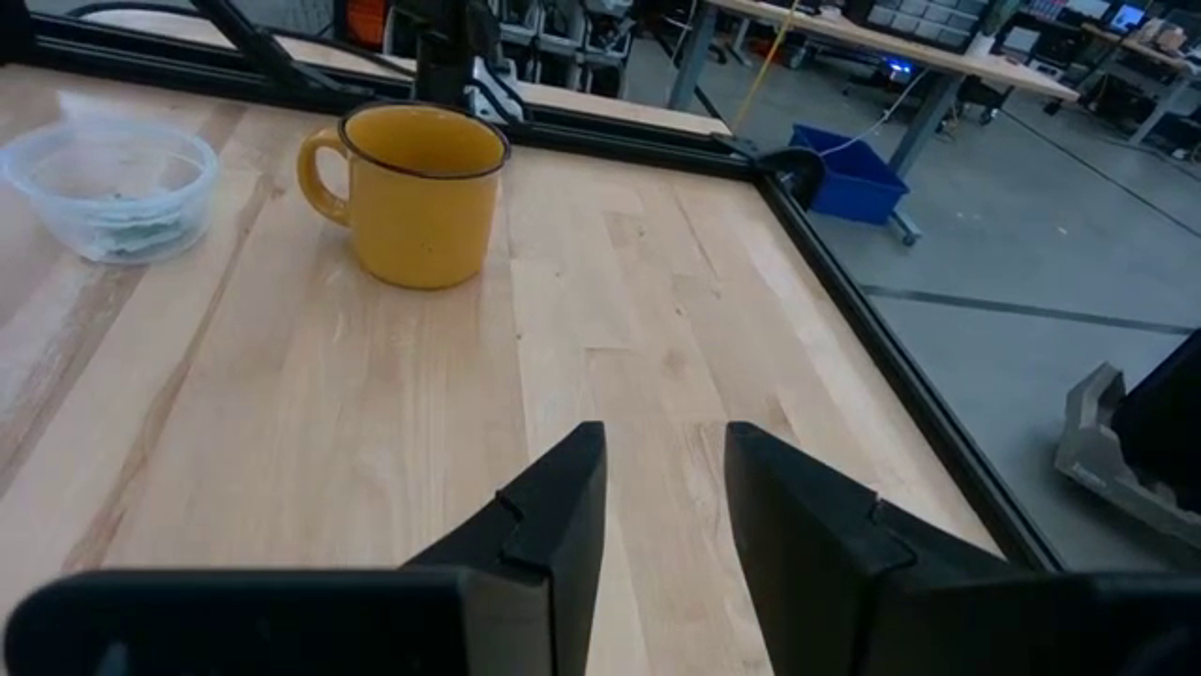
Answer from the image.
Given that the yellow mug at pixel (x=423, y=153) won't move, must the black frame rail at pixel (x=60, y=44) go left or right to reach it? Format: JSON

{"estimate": "right"}

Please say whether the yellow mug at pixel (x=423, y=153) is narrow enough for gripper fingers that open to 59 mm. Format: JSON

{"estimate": false}

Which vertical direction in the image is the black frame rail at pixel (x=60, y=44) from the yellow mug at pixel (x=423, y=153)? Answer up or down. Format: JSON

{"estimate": "up"}

